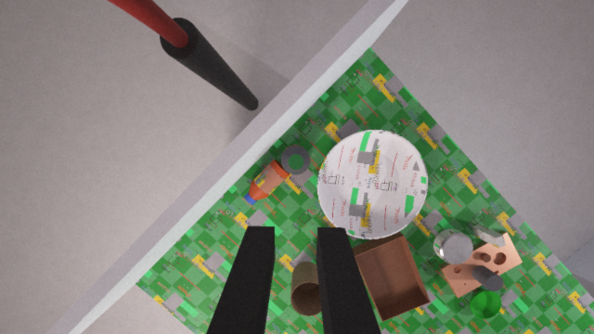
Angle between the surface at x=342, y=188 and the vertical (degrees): 90
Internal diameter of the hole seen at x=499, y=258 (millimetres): 36
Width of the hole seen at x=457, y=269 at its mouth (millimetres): 20
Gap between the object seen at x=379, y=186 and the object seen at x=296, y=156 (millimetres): 33
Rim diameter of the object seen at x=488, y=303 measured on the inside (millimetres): 80
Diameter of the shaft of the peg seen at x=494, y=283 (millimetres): 43
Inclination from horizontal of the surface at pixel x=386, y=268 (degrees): 0
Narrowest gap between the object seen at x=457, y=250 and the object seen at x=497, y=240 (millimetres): 31
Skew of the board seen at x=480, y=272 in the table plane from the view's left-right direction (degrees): 32
